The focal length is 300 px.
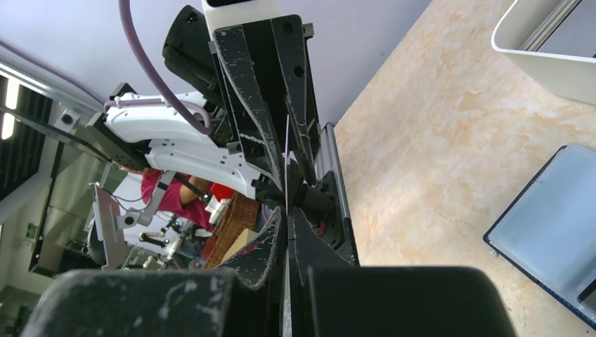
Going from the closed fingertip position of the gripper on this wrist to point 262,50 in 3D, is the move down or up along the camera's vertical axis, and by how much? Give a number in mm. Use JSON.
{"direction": "up", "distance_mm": 102}

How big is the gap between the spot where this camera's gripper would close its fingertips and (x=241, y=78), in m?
0.10

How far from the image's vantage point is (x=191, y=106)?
38.2cm

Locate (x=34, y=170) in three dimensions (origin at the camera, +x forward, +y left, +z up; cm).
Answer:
(407.1, 357.3, 0.5)

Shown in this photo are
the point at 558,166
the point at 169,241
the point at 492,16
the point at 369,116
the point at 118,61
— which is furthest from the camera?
the point at 169,241

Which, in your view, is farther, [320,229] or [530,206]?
[320,229]

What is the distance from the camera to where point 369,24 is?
66.2cm

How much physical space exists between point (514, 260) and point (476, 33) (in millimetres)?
338

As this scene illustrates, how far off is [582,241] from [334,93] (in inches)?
24.08

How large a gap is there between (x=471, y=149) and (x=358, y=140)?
28.4cm

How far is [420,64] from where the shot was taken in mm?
529

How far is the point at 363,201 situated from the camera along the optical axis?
491 mm

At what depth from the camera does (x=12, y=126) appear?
3.36 meters

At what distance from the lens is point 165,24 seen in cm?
65.8

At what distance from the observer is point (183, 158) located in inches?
19.96

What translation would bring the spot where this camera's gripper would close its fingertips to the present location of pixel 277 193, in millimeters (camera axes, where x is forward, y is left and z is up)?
(338, 28, -16)

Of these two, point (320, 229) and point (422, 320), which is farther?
point (320, 229)

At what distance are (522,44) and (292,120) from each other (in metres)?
0.24

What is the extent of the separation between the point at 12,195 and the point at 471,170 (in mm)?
5207

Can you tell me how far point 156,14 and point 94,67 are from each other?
0.21m

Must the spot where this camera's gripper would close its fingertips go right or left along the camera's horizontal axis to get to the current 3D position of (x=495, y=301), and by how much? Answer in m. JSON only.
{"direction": "right", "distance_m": 0.025}

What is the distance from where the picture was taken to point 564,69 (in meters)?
0.22

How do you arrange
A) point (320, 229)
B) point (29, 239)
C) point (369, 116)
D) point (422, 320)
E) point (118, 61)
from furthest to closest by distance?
point (29, 239) > point (118, 61) > point (369, 116) > point (320, 229) > point (422, 320)

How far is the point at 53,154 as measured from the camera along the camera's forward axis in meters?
4.14

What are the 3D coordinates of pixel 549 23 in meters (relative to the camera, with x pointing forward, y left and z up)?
(0.259, -0.216, 0.127)

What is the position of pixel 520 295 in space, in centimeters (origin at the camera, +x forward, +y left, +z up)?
(23.3, -17.3, -9.7)

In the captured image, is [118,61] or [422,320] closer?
[422,320]
